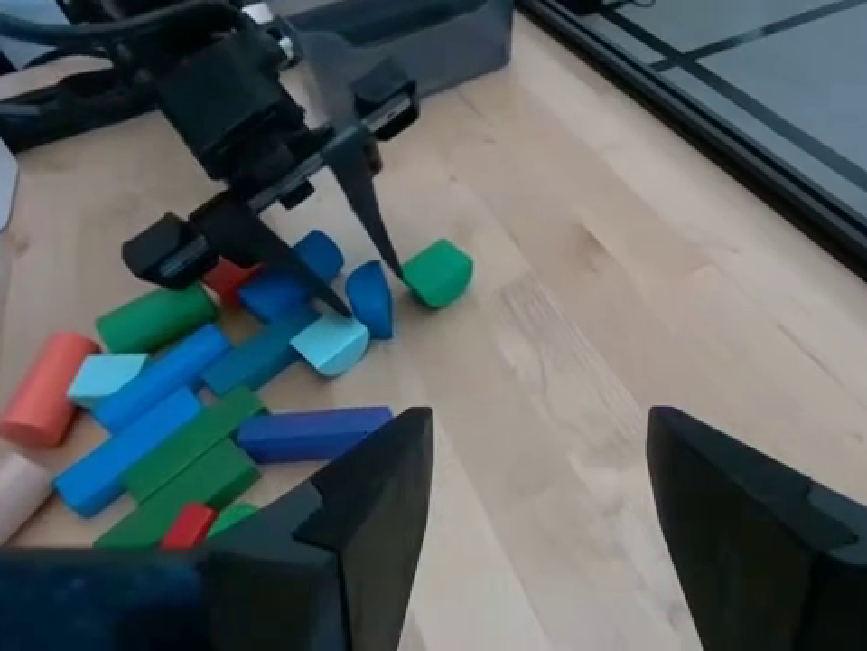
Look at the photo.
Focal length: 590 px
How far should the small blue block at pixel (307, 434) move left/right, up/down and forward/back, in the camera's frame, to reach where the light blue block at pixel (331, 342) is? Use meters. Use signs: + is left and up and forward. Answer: -0.001, +0.044, +0.041
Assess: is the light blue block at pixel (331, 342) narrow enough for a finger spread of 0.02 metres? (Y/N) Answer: N.
